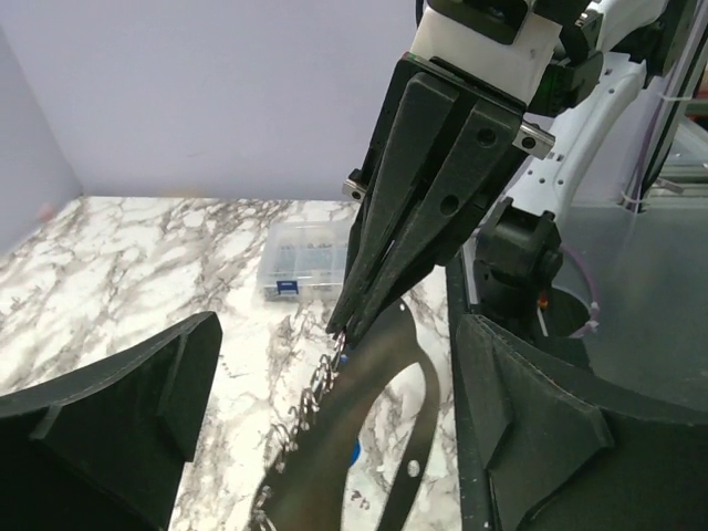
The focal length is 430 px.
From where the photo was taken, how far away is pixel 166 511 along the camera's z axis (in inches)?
4.24

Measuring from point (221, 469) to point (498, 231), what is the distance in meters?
0.369

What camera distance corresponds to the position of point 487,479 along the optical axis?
1.329 feet

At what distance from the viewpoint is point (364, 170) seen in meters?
0.252

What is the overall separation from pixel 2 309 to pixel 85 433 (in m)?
0.691

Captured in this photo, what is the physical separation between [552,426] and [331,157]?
0.740 meters

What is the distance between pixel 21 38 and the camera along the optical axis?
2.292ft

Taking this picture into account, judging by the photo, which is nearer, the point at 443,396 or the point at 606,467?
the point at 606,467

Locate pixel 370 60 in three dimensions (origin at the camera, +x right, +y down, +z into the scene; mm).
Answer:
(19, -327, 670)

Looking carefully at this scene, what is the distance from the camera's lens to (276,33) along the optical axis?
2.164 feet

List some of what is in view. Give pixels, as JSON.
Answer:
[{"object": "blue key", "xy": [355, 451]}]

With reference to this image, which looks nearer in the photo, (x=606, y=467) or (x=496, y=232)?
(x=606, y=467)

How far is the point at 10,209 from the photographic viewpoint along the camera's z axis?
0.717m

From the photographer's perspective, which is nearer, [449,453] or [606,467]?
[606,467]

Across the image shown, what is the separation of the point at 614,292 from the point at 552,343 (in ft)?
0.471

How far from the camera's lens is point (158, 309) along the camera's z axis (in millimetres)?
589

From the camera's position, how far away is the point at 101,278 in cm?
64.6

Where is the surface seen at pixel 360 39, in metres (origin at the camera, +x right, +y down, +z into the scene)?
(0.004, -0.351, 0.653)
